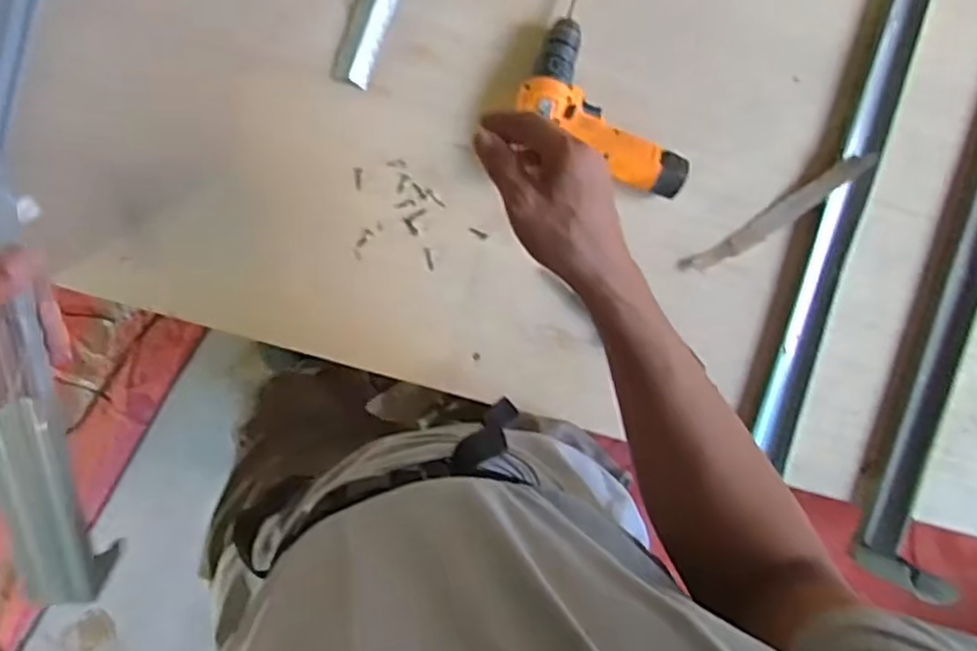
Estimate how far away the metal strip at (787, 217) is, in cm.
79.8
